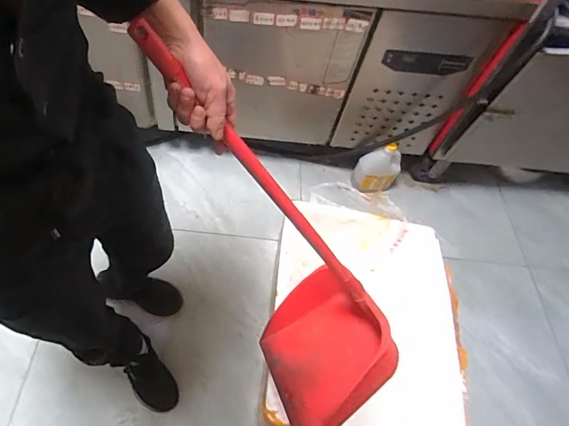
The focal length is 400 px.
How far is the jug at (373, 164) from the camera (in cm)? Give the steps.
Edge pixels: (352, 170), (400, 170)
True size ≈ 17.9 cm
Size in pixels = 400 - 352 = 48 px
Distance = focal length * true size / size in pixels = 400 * 17.9 / 48 = 149.2 cm
